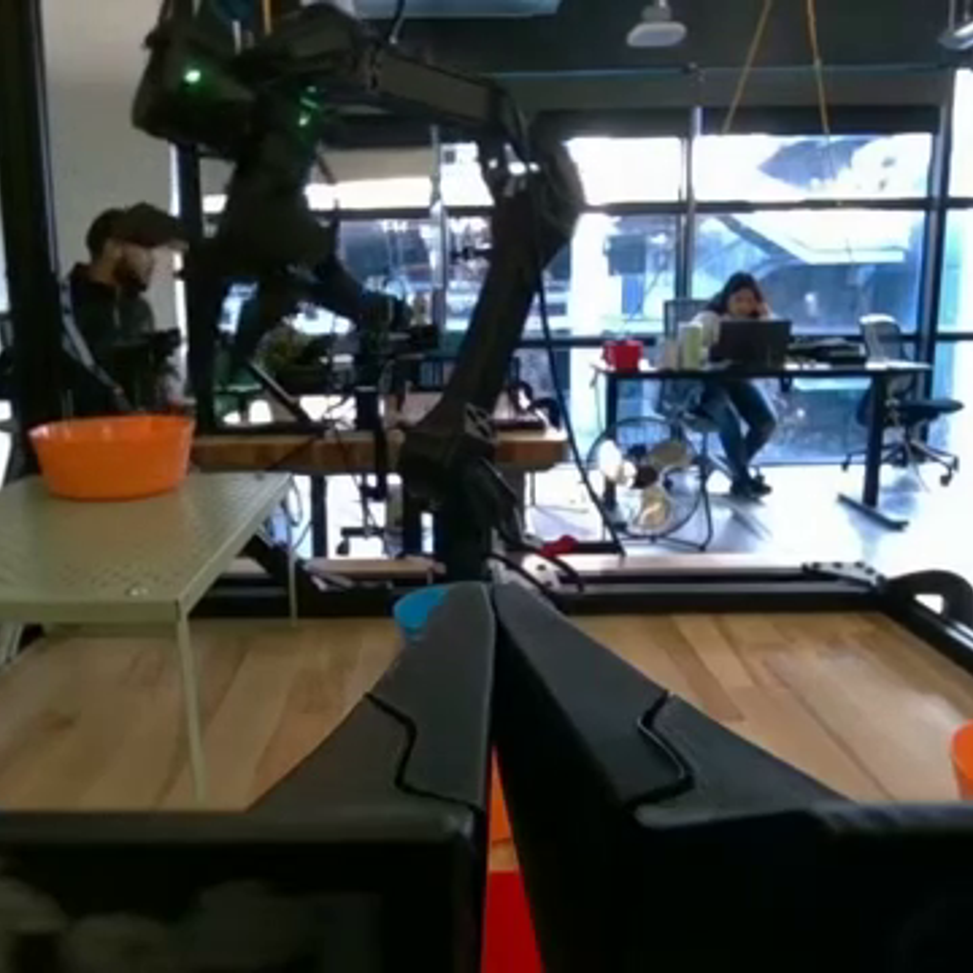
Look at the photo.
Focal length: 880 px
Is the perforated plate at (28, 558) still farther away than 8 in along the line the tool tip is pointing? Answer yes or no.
yes
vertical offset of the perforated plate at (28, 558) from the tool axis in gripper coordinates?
down: 5.9 in
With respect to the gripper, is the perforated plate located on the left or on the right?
left
